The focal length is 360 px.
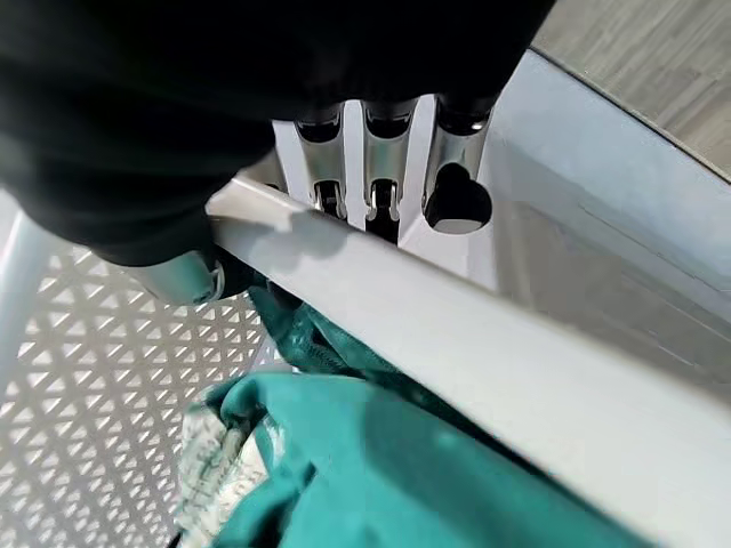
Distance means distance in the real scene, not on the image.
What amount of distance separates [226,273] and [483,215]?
85 millimetres

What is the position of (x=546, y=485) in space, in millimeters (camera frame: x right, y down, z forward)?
(37, 36, 66)

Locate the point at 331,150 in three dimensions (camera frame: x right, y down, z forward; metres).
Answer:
(-0.006, -0.050, 0.128)

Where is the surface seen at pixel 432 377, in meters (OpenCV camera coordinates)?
(0.016, 0.016, 0.067)

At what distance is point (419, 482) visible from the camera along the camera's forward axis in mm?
73

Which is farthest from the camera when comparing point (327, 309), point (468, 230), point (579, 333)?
point (468, 230)

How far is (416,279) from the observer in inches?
2.85

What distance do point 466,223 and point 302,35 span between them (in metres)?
0.089

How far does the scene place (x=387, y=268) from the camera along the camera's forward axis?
7.7cm

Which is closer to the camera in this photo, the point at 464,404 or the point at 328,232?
the point at 464,404

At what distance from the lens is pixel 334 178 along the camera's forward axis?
0.475 feet

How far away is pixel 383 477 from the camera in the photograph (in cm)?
7.5

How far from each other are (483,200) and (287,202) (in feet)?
0.216

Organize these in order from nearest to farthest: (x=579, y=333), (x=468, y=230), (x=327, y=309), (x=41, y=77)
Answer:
1. (x=41, y=77)
2. (x=579, y=333)
3. (x=327, y=309)
4. (x=468, y=230)

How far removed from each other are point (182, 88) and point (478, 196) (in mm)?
98

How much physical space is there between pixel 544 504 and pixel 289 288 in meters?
0.069

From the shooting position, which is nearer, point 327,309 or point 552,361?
point 552,361

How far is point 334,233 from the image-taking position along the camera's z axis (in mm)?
93

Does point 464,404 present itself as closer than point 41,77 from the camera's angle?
No

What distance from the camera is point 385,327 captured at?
7.3 cm

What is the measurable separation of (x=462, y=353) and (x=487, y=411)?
0.010 m

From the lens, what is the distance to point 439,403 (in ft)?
0.279

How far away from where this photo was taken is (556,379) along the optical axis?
0.189 ft
